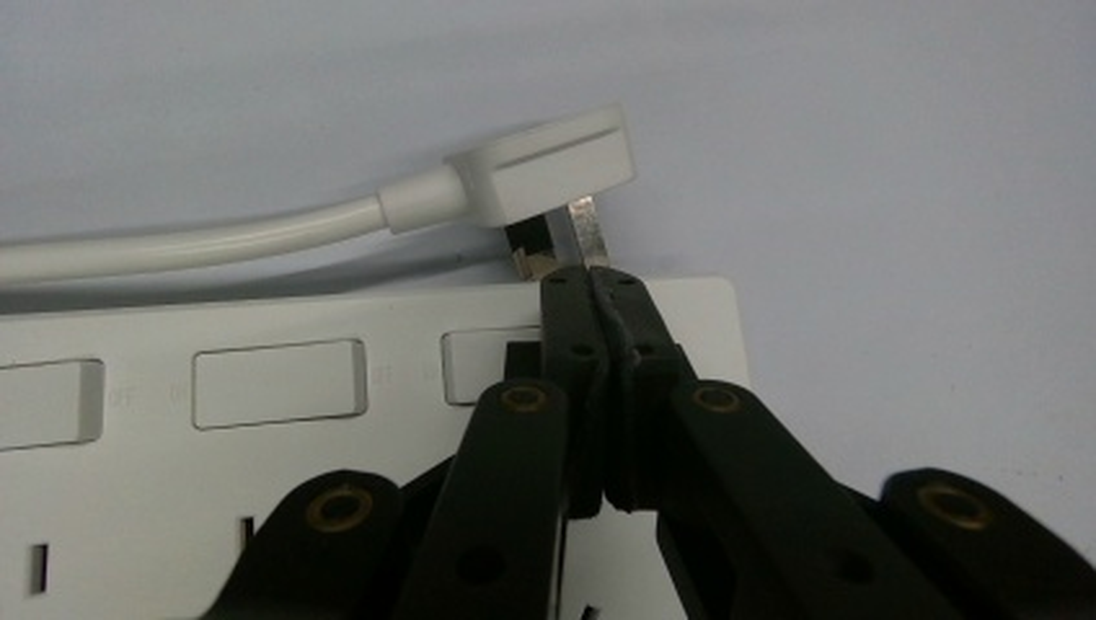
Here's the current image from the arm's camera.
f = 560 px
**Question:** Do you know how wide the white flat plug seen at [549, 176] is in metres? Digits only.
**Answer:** 0.016

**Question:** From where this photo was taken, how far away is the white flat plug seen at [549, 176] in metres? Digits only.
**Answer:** 0.110

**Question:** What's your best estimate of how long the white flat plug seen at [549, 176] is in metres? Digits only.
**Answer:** 0.052

